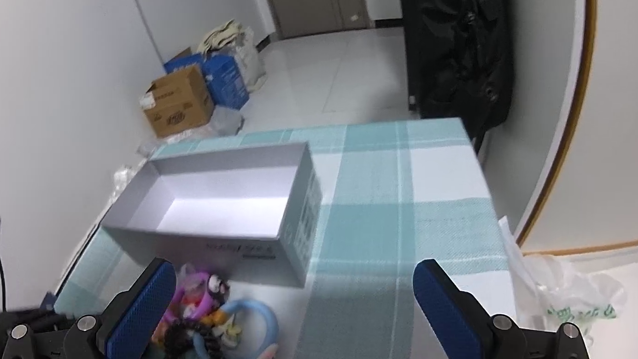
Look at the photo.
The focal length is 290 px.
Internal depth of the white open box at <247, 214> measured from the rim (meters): 0.060
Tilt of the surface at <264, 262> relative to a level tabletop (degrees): 90
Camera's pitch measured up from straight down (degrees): 49
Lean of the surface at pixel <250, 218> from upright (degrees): 89
